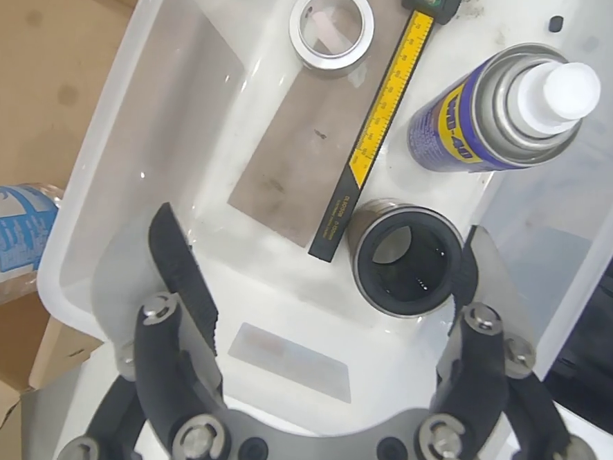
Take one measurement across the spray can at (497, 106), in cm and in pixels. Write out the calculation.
True size ≈ 4.1 cm
Edges: (473, 71), (538, 163)
Size in pixels = √((538 - 473)² + (163 - 71)²) = 113 px
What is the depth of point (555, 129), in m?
0.105
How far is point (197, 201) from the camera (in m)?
0.217
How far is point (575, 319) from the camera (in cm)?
12.3
